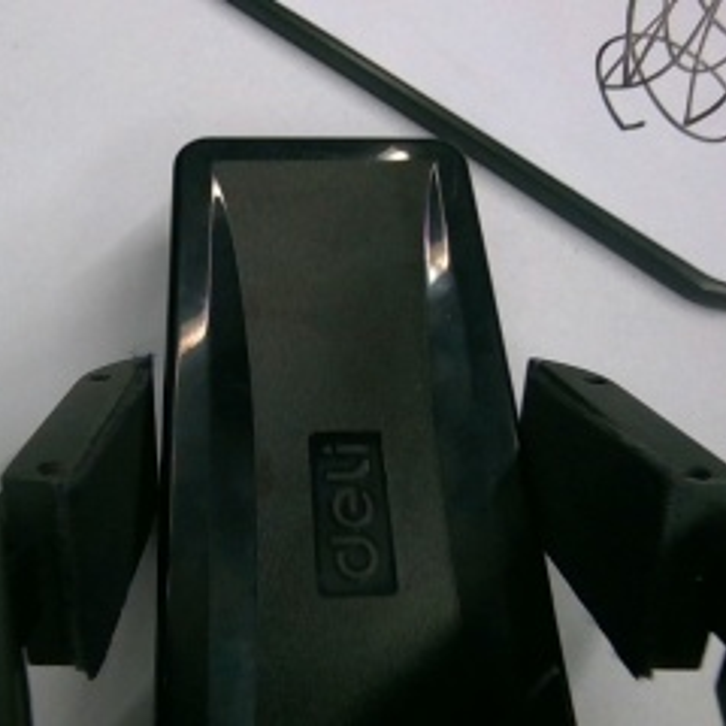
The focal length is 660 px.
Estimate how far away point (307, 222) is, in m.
0.092
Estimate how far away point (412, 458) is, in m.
0.080
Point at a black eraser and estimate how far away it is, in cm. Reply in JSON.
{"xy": [337, 455], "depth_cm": 8.0}
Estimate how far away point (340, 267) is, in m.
0.090
